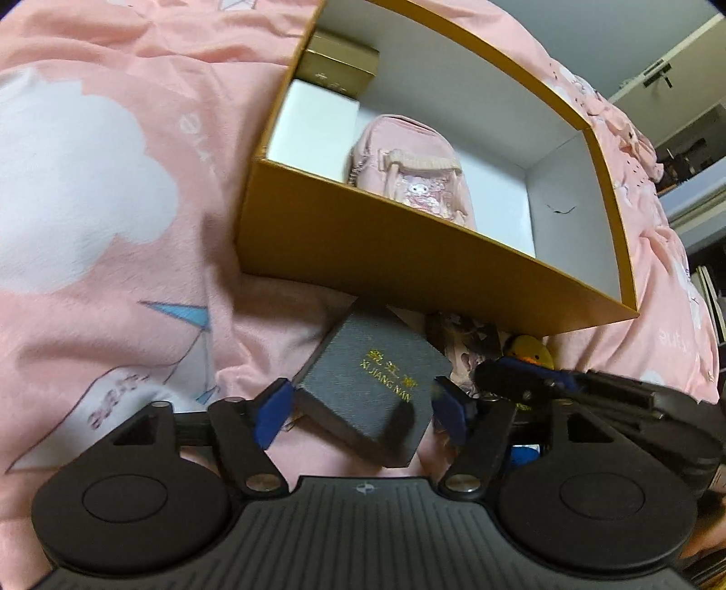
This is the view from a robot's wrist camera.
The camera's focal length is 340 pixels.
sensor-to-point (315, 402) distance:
15.9 cm
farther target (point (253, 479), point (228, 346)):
point (228, 346)
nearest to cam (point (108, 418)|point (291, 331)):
point (108, 418)
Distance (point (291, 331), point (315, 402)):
5.0 cm
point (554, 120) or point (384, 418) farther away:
point (554, 120)
